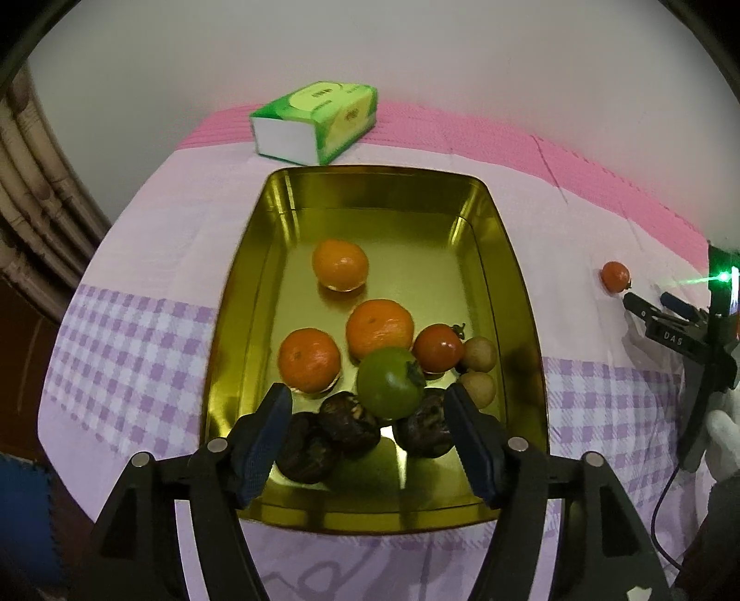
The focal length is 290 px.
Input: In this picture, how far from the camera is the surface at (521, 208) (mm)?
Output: Maybe 265mm.
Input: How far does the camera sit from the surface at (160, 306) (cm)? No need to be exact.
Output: 20cm, roughly.
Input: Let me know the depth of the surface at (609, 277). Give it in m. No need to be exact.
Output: 0.21m or so.
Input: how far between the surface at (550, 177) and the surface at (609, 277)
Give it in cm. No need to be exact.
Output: Around 18cm, point to point.
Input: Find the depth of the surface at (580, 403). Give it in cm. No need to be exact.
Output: Roughly 17cm from the viewpoint.
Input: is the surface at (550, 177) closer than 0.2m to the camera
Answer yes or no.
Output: No
